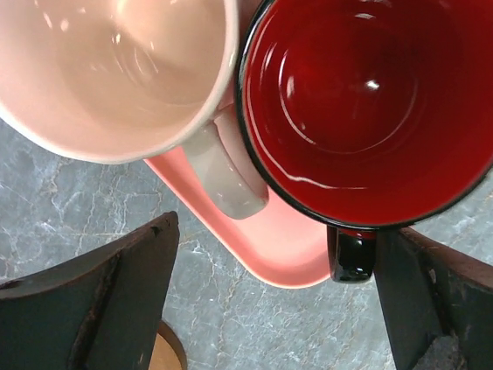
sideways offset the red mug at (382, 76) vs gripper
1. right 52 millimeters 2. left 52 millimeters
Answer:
1. right 52 millimeters
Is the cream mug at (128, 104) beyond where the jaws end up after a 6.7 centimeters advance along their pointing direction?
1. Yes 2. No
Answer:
2. No
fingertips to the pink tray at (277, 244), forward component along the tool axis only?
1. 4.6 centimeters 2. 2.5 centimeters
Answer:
2. 2.5 centimeters
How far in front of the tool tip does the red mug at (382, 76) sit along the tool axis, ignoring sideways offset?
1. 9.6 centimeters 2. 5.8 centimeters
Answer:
2. 5.8 centimeters
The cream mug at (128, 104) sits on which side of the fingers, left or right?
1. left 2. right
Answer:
1. left
